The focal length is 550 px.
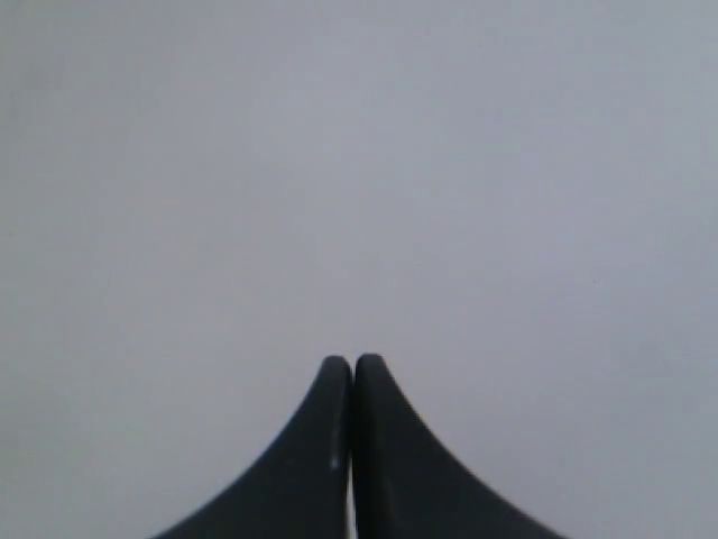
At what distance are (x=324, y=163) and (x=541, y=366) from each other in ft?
0.639

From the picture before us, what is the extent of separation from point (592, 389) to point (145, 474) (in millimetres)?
300

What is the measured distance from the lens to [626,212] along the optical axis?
1.162 feet

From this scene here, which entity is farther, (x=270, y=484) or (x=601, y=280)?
(x=601, y=280)

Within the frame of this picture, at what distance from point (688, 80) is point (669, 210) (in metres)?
0.085

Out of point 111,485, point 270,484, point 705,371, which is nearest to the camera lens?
point 270,484

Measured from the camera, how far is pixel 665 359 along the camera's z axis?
1.134 feet

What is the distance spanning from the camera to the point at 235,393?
14.78 inches

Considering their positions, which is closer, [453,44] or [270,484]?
[270,484]

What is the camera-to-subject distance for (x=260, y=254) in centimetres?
38.0

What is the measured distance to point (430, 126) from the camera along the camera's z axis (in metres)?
0.373

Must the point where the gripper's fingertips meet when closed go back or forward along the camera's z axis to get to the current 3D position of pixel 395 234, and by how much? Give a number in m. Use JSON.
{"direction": "forward", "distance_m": 0.250}

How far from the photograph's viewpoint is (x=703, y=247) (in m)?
0.348

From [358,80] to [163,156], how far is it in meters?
0.147

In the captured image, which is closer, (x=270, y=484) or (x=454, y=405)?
(x=270, y=484)

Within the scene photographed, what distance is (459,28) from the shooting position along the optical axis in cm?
37.4

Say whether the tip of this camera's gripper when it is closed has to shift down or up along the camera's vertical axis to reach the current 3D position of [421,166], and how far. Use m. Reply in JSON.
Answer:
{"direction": "up", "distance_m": 0.086}

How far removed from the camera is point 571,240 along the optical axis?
0.357 meters

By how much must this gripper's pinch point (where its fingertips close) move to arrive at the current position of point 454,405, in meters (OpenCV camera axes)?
(0.063, 0.071, 0.238)

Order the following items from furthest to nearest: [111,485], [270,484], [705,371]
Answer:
[111,485], [705,371], [270,484]

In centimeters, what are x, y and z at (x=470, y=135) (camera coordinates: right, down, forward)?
(7.5, -7.4, 36.9)

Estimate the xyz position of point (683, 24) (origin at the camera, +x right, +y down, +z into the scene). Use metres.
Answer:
(0.210, -0.143, 0.358)

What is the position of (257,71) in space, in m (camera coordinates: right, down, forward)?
(-0.070, -0.123, 0.389)

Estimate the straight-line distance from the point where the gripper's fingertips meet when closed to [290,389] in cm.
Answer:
26.3

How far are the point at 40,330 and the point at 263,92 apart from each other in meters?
0.229

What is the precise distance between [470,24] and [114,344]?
32.7 cm

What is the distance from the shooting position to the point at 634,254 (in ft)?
1.154
